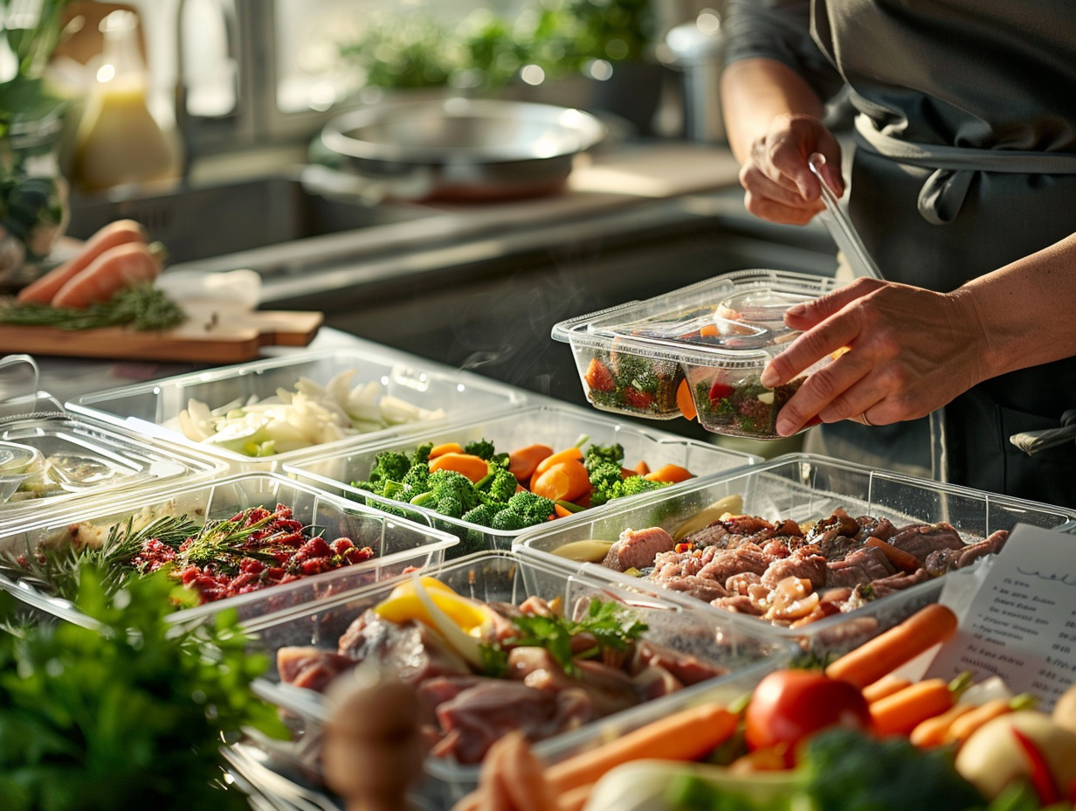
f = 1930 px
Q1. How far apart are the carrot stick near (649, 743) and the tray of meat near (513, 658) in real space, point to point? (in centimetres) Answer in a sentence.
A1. The Euclidean distance from the carrot stick near (649, 743) to the tray of meat near (513, 658) measures 12.7 centimetres.

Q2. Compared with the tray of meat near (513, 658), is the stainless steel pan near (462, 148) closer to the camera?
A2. nope

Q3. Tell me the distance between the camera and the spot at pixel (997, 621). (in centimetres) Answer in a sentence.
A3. Looking through the camera, the spot at pixel (997, 621) is about 103.9 centimetres away.

